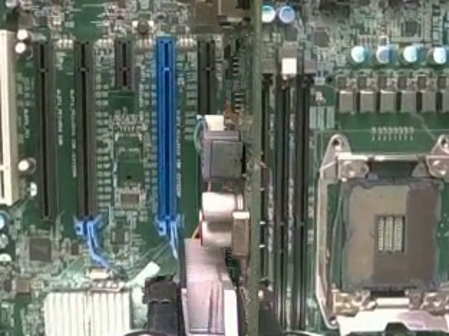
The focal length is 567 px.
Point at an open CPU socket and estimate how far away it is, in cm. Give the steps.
Location: (394, 229)
Edges: (390, 154), (390, 320)
Apparent size = 320 - 154 = 166 px
Real size ~ 8.5 cm
Distance = focal length * real size / apparent size = 567 * 8.5 / 166 = 29.0 cm
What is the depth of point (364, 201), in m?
0.290
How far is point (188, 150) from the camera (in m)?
0.287
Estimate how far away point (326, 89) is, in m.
0.286
